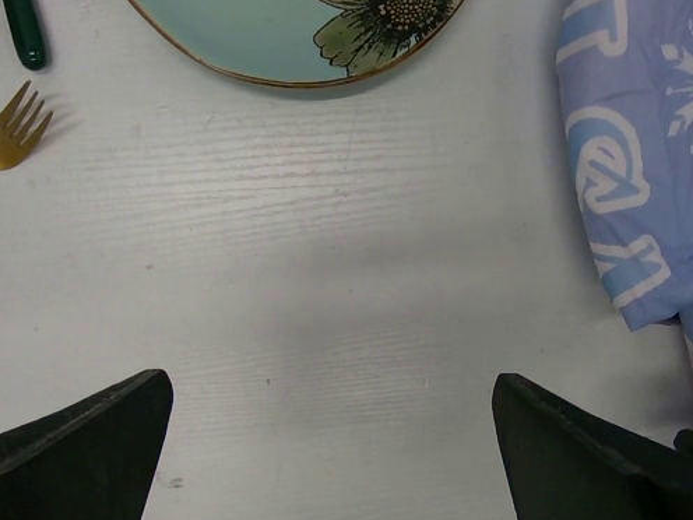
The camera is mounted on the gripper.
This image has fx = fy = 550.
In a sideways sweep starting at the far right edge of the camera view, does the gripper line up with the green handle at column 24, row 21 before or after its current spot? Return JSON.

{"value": "after"}

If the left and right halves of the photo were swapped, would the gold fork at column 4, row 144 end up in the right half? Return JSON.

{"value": "yes"}

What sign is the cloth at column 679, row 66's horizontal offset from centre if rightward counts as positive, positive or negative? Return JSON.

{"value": "positive"}

